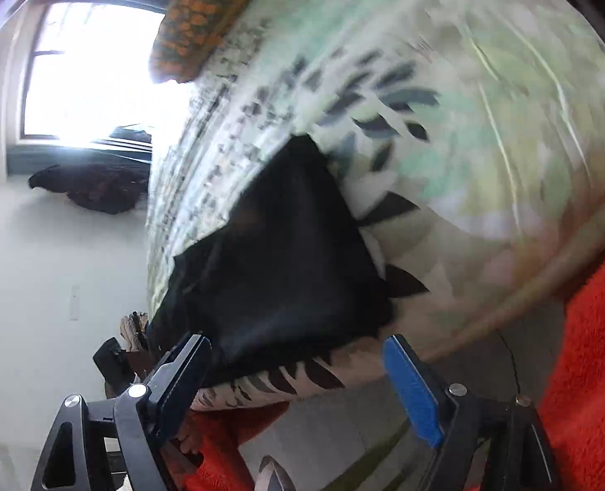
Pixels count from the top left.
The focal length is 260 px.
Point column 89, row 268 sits 174.6 centimeters from the camera.
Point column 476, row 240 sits 12.1 centimeters from the camera.
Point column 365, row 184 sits 18.5 centimeters from the camera.
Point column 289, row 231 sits 20.3 centimeters from the camera.
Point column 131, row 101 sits 230.5 centimeters from the camera.
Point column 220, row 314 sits 29.1 centimeters from the camera.
